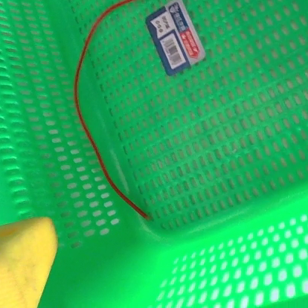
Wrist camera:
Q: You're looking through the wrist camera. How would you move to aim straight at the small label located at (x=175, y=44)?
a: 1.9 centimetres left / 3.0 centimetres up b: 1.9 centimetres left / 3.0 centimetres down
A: a
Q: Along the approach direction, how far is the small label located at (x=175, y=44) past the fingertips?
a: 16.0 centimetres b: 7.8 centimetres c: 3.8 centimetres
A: a
